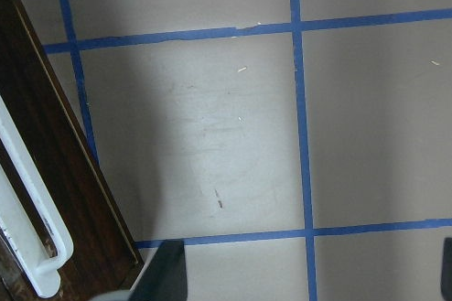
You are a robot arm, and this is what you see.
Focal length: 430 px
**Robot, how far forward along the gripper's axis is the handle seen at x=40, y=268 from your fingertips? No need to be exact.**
I'd say 15 cm.

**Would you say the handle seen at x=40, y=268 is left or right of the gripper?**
It's left for the handle seen at x=40, y=268.

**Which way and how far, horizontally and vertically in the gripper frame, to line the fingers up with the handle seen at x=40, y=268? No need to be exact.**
It's 20 cm to the left and 9 cm down.

